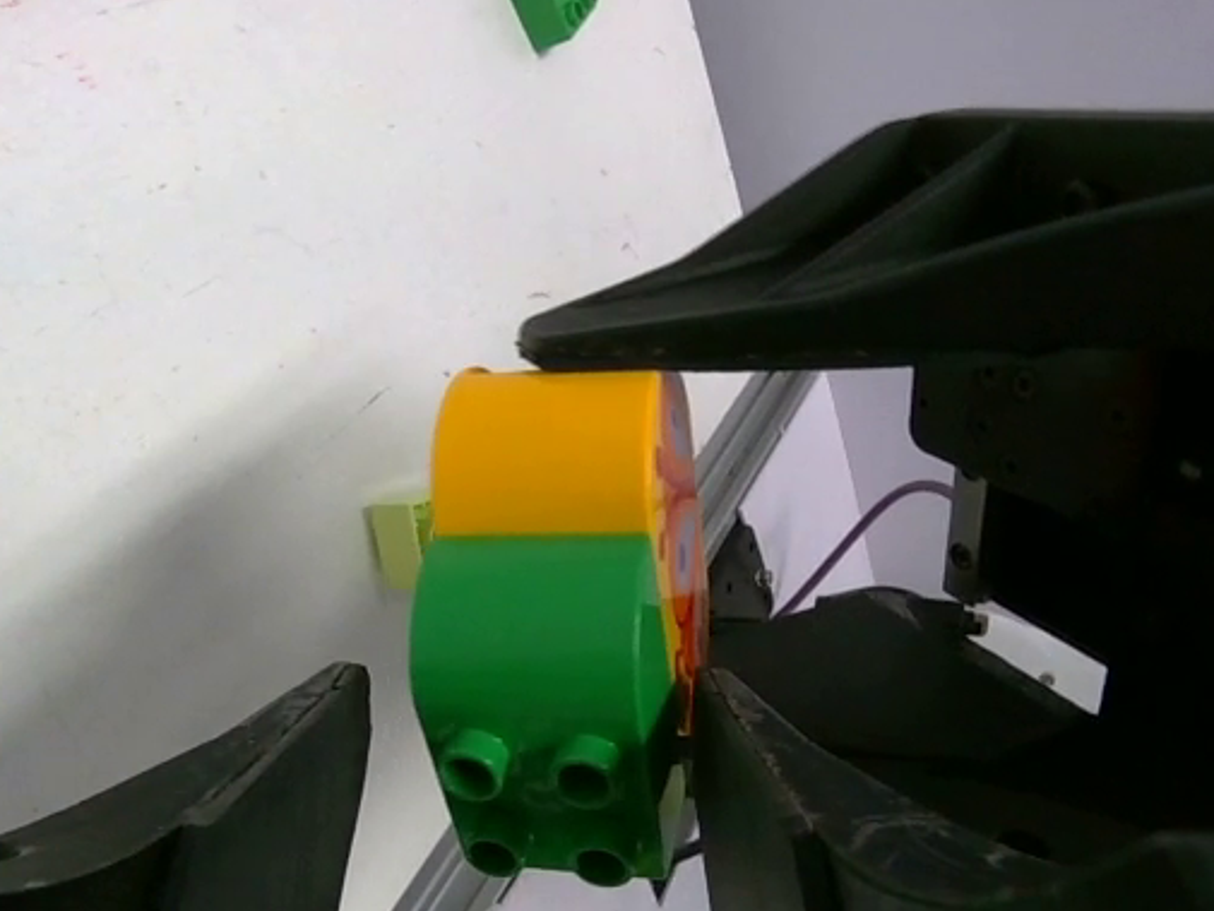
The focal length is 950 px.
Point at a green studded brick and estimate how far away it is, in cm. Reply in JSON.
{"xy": [544, 681], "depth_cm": 12.3}
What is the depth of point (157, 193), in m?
0.268
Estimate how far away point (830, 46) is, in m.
0.566
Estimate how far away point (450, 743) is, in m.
0.129
